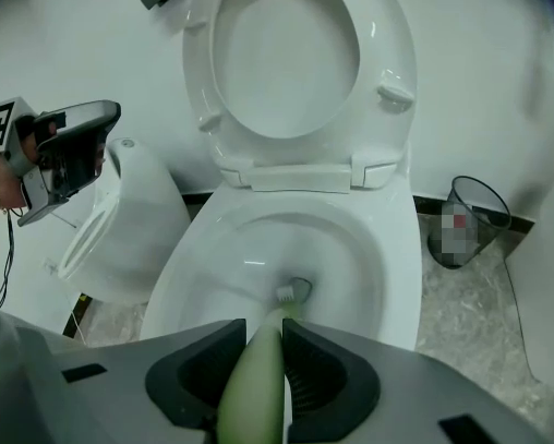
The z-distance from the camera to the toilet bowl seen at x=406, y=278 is 6.0 in.
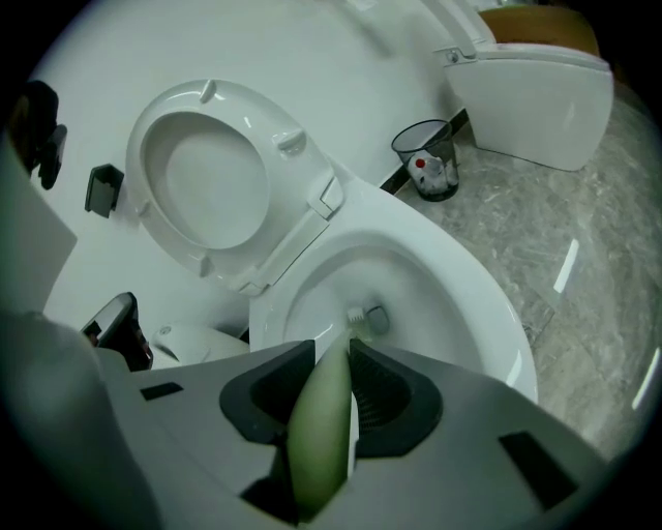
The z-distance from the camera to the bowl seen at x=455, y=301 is 4.4 in.
